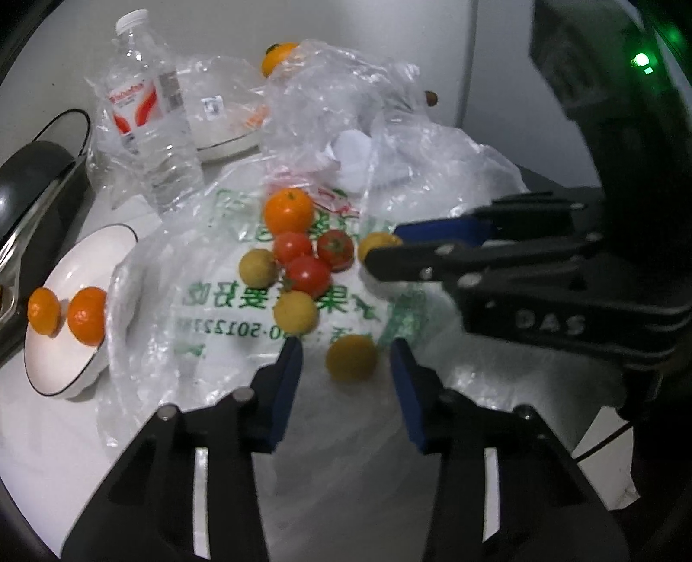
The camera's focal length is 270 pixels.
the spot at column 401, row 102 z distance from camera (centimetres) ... 18.4
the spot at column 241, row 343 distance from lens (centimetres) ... 15.0
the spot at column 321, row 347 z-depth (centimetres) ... 14.8
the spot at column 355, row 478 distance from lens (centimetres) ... 10.1
